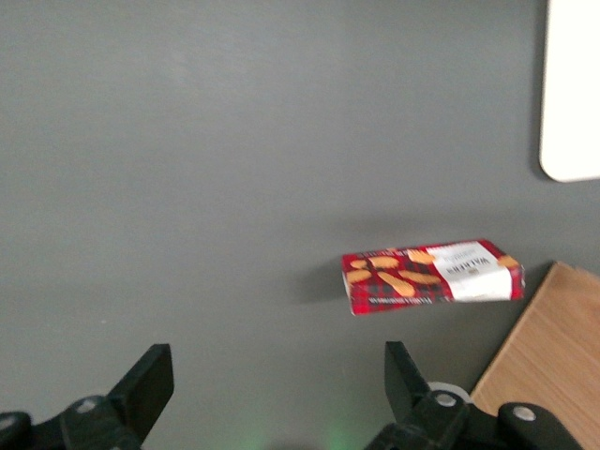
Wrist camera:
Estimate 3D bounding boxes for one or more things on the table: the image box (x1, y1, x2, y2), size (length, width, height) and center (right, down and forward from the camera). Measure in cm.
- red snack box: [342, 239, 524, 315]; [21.1, 4.7, 11.0]; [16.5, 6.4, 48.0] cm

